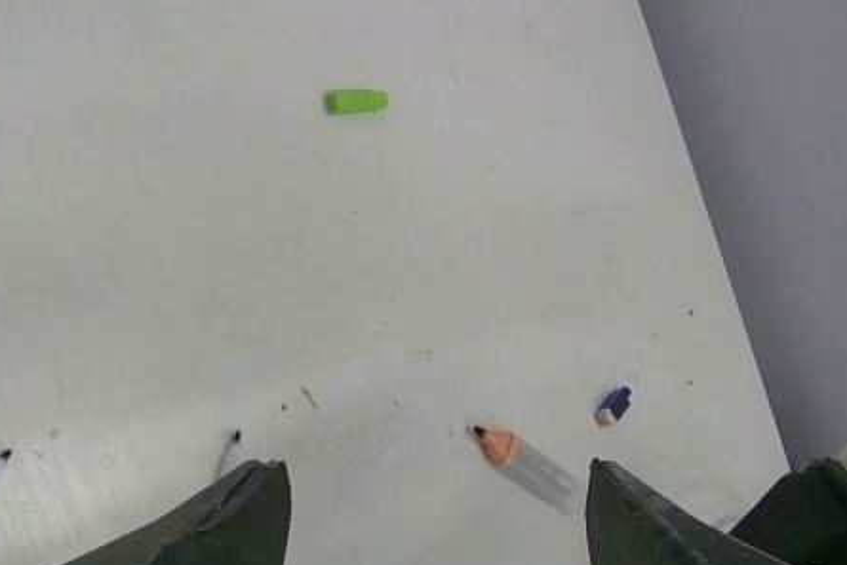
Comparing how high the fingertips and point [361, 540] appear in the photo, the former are higher.
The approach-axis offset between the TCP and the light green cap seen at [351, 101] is 33.0 centimeters.
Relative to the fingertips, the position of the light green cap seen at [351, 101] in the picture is higher.
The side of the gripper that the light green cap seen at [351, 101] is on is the left.
